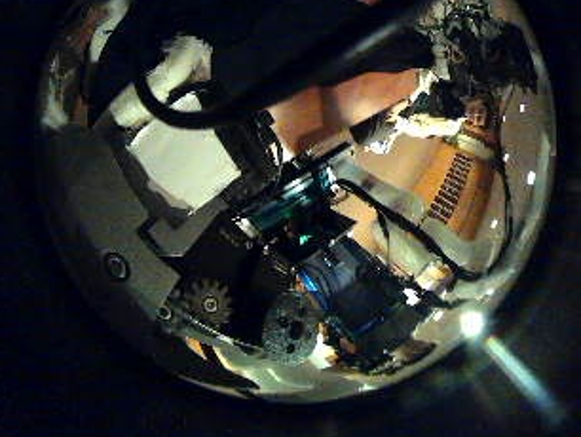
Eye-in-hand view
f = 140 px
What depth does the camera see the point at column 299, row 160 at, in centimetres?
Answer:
Roughly 47.4 cm
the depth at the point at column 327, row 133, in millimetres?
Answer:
Roughly 323 mm
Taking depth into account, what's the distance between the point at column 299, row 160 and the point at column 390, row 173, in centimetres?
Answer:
Roughly 271.1 cm
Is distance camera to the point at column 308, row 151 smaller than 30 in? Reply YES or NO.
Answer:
YES
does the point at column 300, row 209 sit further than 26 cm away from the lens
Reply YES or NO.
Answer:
YES
